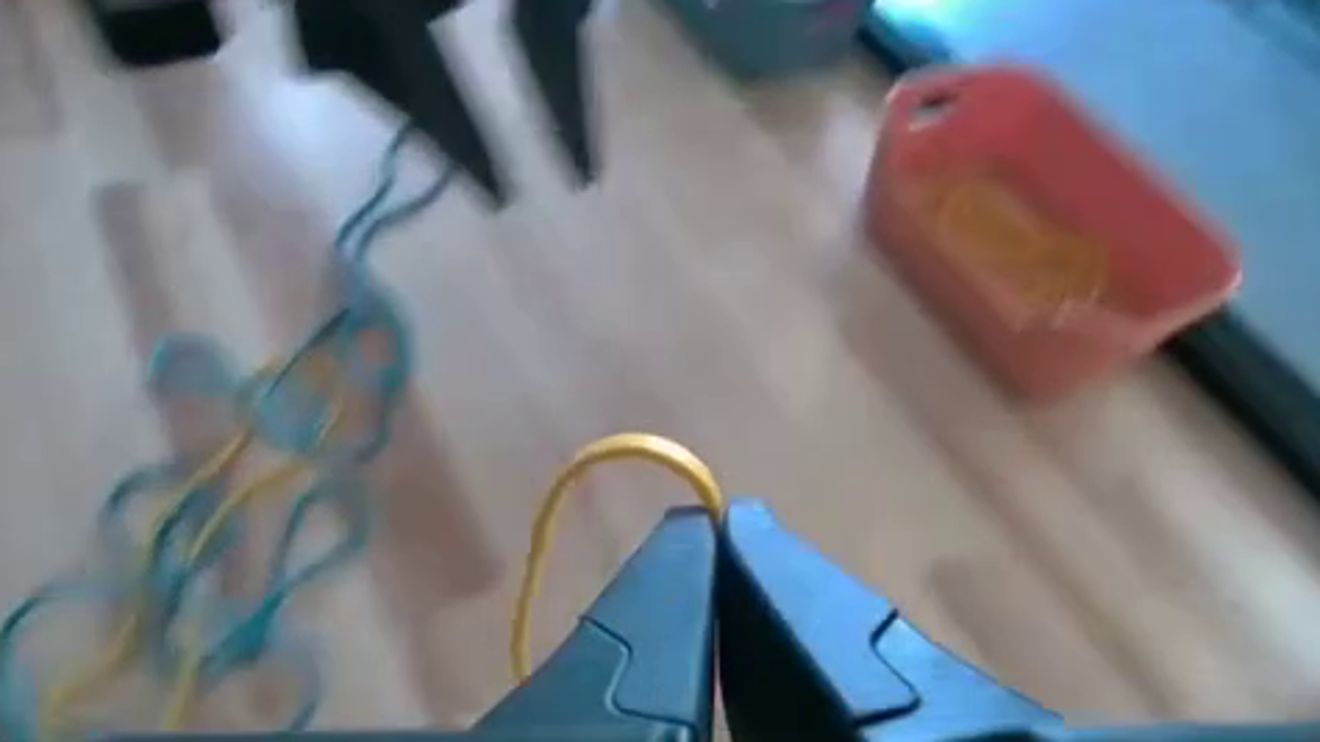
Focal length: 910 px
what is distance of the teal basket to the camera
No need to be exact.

46cm

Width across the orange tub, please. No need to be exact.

15cm

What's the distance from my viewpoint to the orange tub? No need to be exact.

43cm

